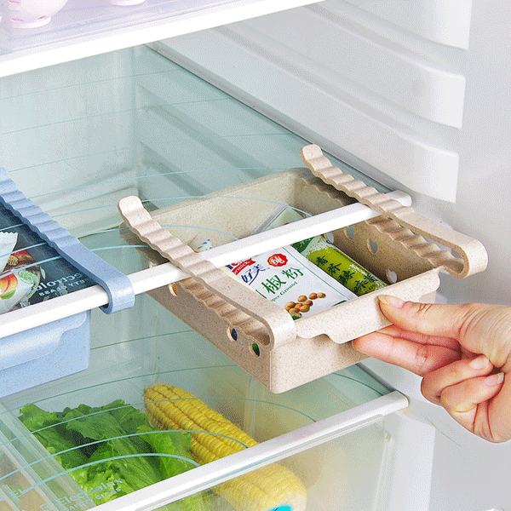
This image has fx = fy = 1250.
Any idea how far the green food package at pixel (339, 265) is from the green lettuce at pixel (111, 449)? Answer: Looks like 0.215 m.
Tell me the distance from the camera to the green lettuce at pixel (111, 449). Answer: 0.896 m, roughly.
